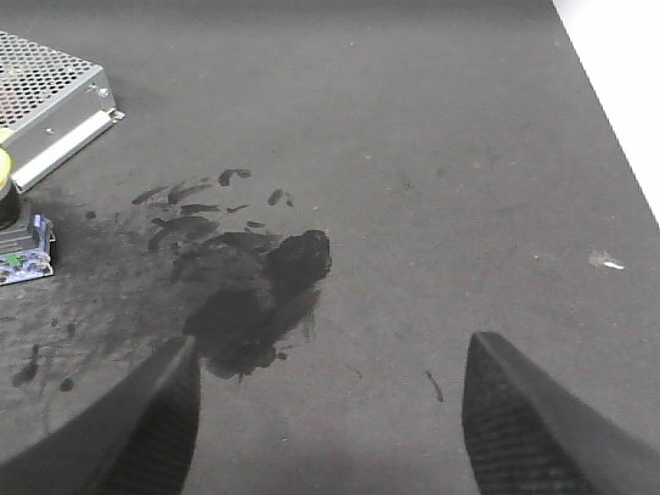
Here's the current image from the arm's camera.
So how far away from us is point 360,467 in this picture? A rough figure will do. 11 inches
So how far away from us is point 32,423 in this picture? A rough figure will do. 12 inches
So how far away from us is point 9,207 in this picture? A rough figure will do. 12 inches
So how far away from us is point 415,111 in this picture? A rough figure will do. 18 inches
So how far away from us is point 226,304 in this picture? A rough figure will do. 13 inches
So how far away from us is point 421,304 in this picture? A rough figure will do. 13 inches
